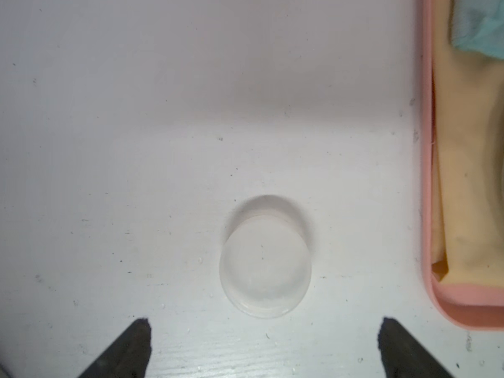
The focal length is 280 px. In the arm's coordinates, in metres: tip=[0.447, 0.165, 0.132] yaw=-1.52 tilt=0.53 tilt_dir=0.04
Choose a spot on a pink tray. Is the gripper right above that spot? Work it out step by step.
Pink tray: at (470, 306)
Where the gripper would land: (263, 254)
Gap right in the image ~ 0.155 m
Gap up in the image ~ -0.034 m
Image right, in the arm's axes = (cos(yaw), sin(yaw)) = (cos(-1.52), sin(-1.52)) = (0.051, -0.999)
Image up, in the arm's axes = (-sin(yaw), cos(yaw)) = (0.999, 0.051)
Move = gap right * image right + gap up * image up = 0.155 * (0.051, -0.999) + (-0.034) * (0.999, 0.051) = (-0.026, -0.157) m
Goal = tip + move = (0.447, 0.165) + (-0.026, -0.157) = (0.421, 0.008) m
Distance to move = sqrt((-0.026)**2 + (-0.157)**2) = 0.159 m
Lined up (within 0.02 m)? 0.159 >= 0.02, so no
